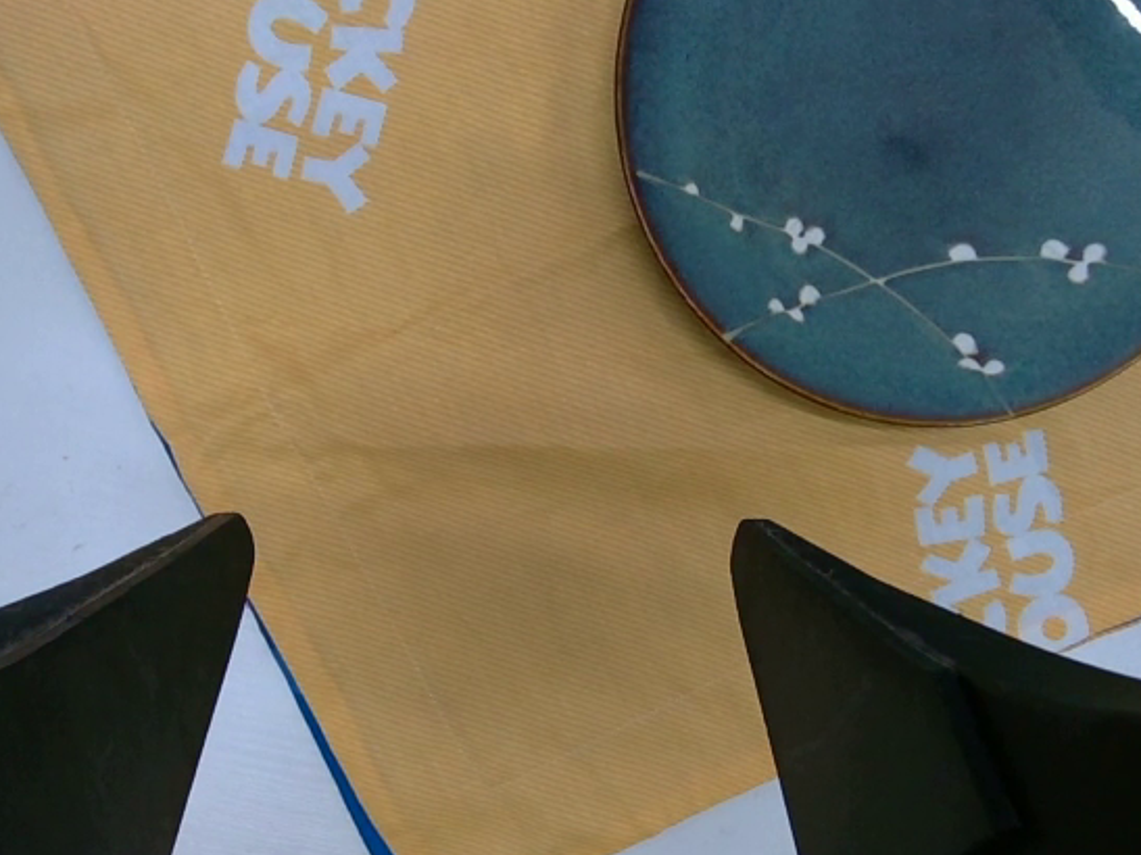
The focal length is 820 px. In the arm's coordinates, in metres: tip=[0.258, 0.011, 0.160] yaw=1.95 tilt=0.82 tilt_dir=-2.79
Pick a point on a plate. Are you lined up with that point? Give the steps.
Plate: at (912, 140)
Spot straight below the gripper: (498, 463)
Offset right in the picture ≈ 0.142 m
Offset up in the picture ≈ 0.113 m
Picture right, in the arm's axes = (cos(yaw), sin(yaw)) = (cos(1.95), sin(1.95)) = (-0.370, 0.929)
Picture up, in the arm's axes = (-sin(yaw), cos(yaw)) = (-0.929, -0.370)
Move = offset right * picture right + offset up * picture up = 0.142 * (-0.370, 0.929) + 0.113 * (-0.929, -0.370) = (-0.158, 0.090) m
Goal = tip + move = (0.258, 0.011) + (-0.158, 0.090) = (0.100, 0.101) m
Length of the move = sqrt((-0.158)^2 + 0.090^2) = 0.182 m
Lined up (within 0.02 m)? 0.182 >= 0.02, so no
